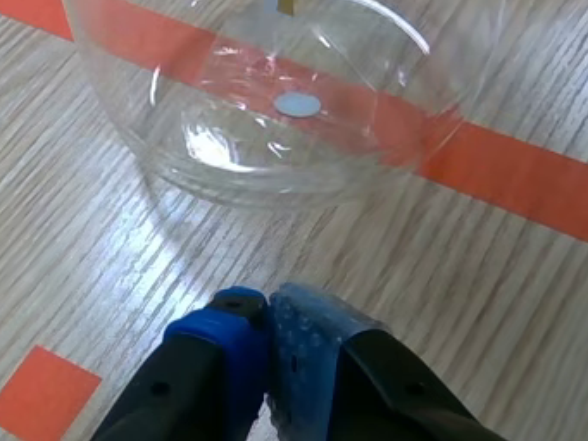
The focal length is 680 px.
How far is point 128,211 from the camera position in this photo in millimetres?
170

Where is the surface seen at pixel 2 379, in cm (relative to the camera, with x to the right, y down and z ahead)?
(-6.7, 3.6, 14.6)

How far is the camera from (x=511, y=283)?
14.9cm

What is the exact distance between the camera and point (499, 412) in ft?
0.437

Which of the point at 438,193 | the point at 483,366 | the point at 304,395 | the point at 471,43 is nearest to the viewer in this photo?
the point at 304,395

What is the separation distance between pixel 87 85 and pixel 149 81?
0.019 m

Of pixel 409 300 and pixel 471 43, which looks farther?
pixel 471 43

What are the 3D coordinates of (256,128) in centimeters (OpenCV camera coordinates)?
(-1.0, -2.4, 18.0)

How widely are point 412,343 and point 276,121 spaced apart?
70mm

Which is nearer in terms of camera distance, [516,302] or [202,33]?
[516,302]

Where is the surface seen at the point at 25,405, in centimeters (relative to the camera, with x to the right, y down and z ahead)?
(-6.0, 4.1, 14.2)

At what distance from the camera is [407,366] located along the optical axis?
0.094 meters

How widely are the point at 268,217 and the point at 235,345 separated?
6.5 cm

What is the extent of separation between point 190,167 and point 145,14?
65 mm

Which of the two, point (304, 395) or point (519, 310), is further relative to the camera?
point (519, 310)

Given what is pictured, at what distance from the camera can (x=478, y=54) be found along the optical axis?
187 mm

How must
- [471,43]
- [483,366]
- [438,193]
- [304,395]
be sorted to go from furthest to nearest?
[471,43]
[438,193]
[483,366]
[304,395]

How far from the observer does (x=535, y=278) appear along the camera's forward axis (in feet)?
0.489

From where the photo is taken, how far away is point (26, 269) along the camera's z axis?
0.162 m

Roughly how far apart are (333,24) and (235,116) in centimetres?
4.1

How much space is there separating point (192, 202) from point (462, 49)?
8.2 cm

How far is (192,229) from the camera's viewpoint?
6.47 inches

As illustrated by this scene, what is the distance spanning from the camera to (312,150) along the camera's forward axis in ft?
0.572
